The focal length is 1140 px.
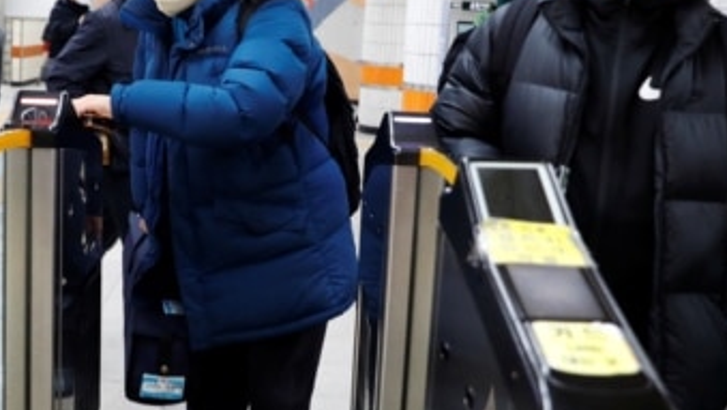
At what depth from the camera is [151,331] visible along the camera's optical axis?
2219 mm

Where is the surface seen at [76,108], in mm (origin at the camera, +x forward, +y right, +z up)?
(2082, -535, 180)

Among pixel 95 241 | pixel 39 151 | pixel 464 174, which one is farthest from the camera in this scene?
pixel 95 241

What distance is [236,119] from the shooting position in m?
1.96

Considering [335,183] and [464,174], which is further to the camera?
[335,183]

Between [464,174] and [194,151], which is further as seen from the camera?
[194,151]

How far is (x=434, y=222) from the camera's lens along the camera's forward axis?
77.1 inches

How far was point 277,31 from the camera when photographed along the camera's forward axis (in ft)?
6.75

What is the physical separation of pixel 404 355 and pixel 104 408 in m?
1.91

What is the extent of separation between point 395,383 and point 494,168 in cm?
69

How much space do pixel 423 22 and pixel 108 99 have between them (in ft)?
23.8

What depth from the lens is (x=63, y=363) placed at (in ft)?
7.15

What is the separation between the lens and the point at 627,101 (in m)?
1.76

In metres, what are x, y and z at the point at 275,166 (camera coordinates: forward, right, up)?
(2.14, -0.17, 0.07)

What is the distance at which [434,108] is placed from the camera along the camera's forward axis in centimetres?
195

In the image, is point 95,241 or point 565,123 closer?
point 565,123

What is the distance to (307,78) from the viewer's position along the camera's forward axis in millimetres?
2172

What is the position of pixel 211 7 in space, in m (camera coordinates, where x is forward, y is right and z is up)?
(2.09, -0.28, 0.37)

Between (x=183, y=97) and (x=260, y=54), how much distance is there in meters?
0.16

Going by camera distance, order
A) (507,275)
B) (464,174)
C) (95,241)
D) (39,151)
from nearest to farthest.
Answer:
(507,275)
(464,174)
(39,151)
(95,241)

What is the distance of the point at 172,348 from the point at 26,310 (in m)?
0.31

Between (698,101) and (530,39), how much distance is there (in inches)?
10.3

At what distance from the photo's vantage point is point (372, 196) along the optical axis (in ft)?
7.90
